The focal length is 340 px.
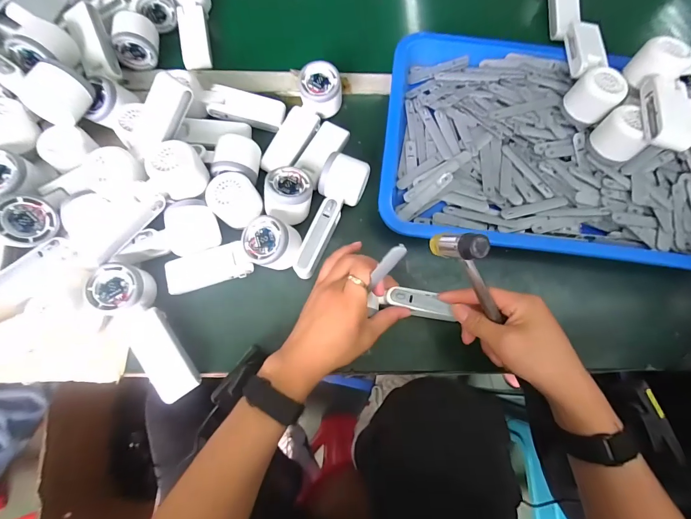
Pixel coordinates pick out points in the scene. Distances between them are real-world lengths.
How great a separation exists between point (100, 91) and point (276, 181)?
271 mm

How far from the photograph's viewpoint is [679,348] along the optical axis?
40.8 cm

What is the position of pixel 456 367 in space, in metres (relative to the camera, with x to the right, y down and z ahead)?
(0.133, 0.129, 0.402)

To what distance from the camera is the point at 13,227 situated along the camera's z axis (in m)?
0.364

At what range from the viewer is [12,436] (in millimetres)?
598

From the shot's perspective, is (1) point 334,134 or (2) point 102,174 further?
(1) point 334,134

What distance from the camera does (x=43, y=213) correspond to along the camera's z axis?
1.260 feet

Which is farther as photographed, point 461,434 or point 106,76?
point 106,76

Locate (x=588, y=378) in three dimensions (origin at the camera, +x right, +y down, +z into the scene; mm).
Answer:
(224, 110, 310)

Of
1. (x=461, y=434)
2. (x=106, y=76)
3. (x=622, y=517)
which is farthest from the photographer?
(x=106, y=76)

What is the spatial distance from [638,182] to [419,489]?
0.480 meters

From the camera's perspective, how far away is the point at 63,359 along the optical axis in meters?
0.386

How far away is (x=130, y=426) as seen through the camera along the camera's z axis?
3.049 ft

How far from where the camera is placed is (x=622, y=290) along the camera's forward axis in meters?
0.431

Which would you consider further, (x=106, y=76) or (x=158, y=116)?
(x=106, y=76)

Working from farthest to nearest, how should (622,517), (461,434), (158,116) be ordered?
(158,116), (461,434), (622,517)

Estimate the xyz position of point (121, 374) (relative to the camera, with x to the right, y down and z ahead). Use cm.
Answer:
(-26.3, 13.5, 39.5)

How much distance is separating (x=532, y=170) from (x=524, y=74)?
6.23 inches

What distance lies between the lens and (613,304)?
43.5cm

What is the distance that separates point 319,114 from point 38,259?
392 mm

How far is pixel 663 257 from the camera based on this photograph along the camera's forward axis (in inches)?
16.42

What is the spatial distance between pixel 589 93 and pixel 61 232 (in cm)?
67.7

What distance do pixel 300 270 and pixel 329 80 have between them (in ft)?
0.890
